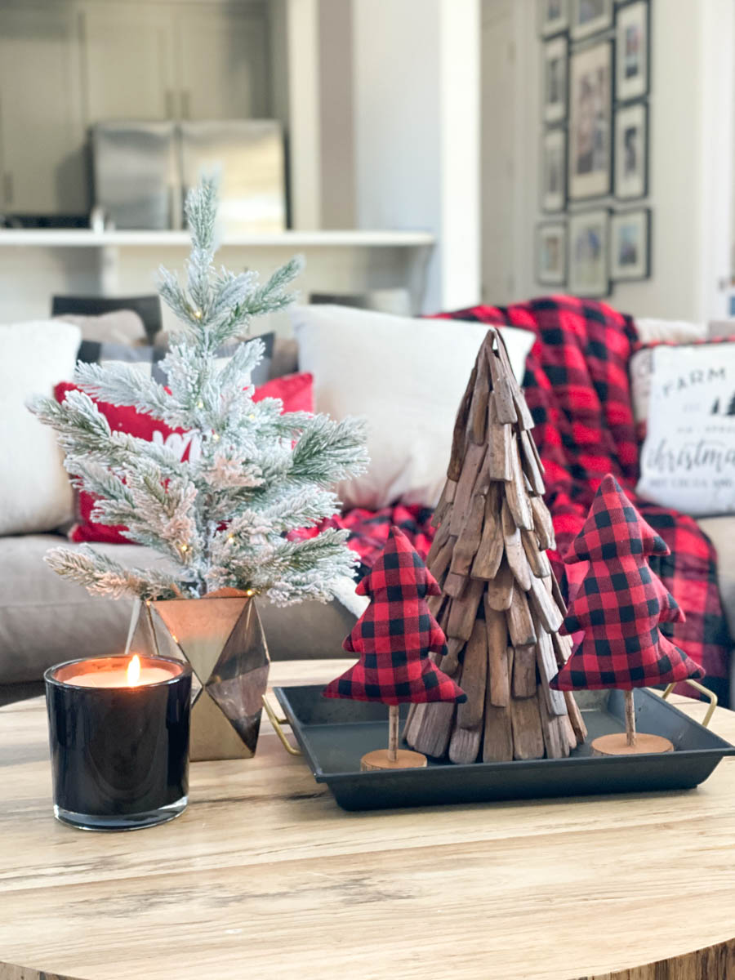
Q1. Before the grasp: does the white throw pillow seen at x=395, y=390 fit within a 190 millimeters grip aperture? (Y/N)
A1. N

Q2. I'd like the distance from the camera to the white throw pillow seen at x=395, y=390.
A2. 129.7 inches

